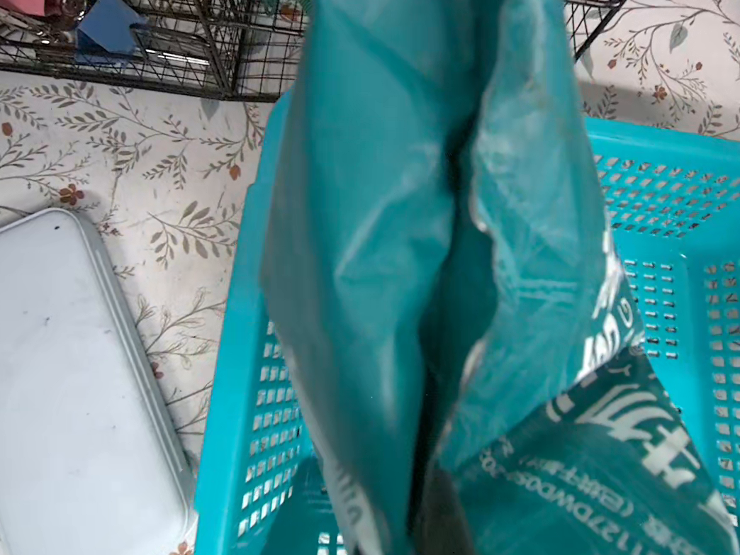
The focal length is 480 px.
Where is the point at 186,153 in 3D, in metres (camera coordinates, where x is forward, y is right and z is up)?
(0.349, -0.133, 0.086)

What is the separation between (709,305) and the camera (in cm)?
34.6

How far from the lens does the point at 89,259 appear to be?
307 millimetres

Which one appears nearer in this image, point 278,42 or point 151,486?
point 151,486

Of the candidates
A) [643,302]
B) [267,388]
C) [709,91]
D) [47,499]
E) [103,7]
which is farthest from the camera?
[709,91]

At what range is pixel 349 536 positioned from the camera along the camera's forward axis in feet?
0.242

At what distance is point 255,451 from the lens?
240 mm

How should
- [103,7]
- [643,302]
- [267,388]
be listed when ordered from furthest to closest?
[643,302] → [103,7] → [267,388]

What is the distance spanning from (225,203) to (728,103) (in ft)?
1.426

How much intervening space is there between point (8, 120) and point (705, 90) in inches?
21.92

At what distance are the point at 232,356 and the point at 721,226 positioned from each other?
335mm

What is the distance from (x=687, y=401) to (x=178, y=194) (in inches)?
15.49

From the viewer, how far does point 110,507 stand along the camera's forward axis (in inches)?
11.35

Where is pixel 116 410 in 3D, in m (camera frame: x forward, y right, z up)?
(0.294, -0.144, -0.069)

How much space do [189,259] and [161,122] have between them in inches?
3.88

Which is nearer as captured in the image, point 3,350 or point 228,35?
point 3,350

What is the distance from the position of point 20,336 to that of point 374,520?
0.303 m

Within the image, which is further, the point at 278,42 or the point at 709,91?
the point at 709,91

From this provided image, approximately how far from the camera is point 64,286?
0.302m

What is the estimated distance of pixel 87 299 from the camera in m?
0.302

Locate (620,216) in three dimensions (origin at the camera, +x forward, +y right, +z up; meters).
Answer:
(0.333, 0.183, 0.042)

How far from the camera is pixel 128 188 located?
0.343 m

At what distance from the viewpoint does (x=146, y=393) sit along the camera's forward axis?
0.995 ft
